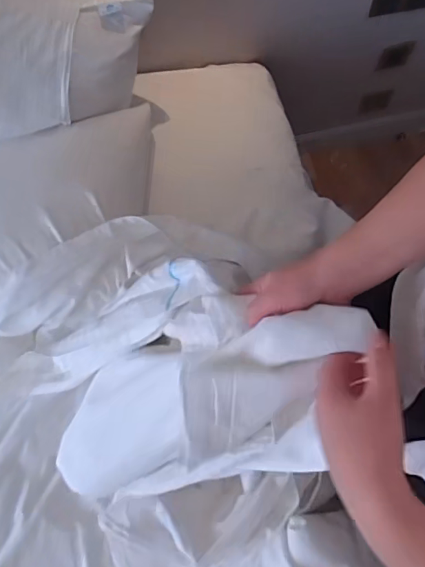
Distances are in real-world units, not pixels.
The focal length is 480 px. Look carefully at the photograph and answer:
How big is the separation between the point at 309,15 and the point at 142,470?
1003 mm

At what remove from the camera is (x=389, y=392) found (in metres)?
0.40

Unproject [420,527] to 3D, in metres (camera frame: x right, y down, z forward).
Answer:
(0.145, 0.155, 0.363)

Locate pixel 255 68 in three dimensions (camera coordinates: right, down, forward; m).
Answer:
(0.106, -0.536, 1.058)

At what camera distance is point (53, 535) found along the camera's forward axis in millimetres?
839

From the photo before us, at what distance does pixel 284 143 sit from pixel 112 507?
0.72 m

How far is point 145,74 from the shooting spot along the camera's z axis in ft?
3.42

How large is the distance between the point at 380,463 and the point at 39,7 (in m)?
0.78

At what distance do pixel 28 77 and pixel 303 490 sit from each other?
73.5 centimetres

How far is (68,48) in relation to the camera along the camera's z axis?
75.0 centimetres

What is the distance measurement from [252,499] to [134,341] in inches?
9.69

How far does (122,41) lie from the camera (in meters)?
0.78

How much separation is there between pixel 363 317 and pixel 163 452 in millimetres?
333

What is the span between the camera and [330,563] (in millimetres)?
598

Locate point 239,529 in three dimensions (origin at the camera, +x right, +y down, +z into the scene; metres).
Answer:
(0.041, 0.274, 0.668)

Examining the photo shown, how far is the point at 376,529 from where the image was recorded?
37.1 cm

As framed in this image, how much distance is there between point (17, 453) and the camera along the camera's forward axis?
2.901 feet

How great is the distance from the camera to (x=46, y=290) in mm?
810
